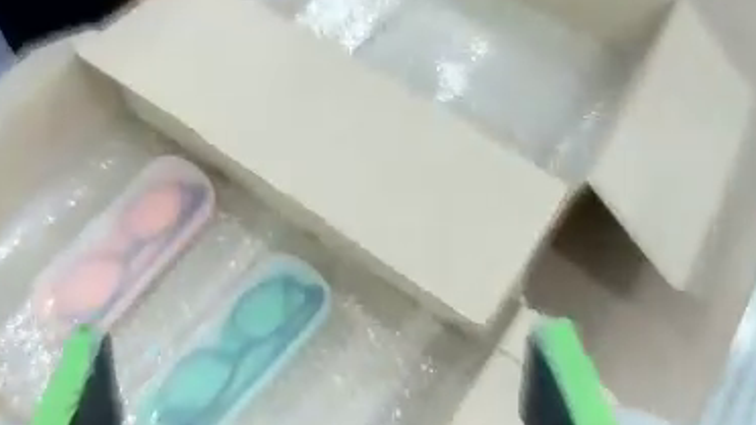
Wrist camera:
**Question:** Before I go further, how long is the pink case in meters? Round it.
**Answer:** ~0.17 metres

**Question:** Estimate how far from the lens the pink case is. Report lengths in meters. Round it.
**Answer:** ~0.56 metres

